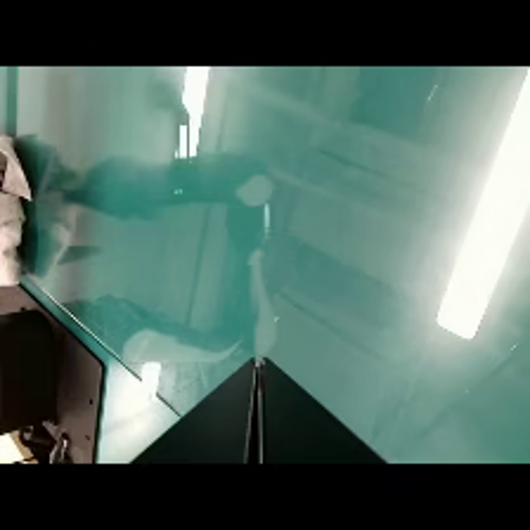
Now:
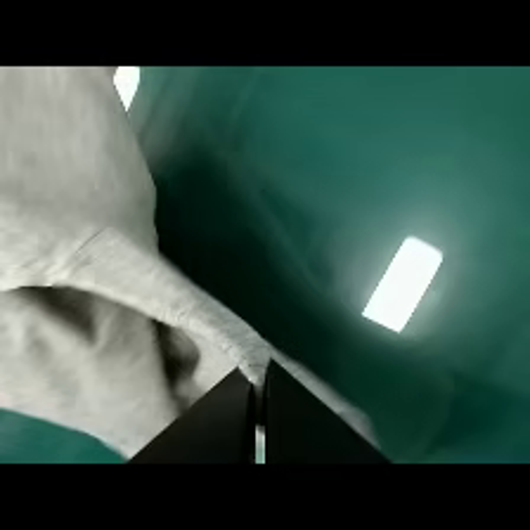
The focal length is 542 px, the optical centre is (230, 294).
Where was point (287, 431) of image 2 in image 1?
on the gripper
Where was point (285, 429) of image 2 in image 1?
on the gripper
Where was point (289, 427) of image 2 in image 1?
on the gripper
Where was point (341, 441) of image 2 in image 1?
on the gripper
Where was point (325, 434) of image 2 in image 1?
on the gripper
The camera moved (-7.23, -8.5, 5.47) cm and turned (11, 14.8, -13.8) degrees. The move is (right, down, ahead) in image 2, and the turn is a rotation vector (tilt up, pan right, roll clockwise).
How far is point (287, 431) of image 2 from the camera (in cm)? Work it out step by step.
Match in image 1: it moves with the camera, so can't triangulate
Depth by eye ~ 12.1 cm
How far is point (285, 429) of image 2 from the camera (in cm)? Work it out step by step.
Match in image 1: it moves with the camera, so can't triangulate
Depth by eye ~ 12.3 cm
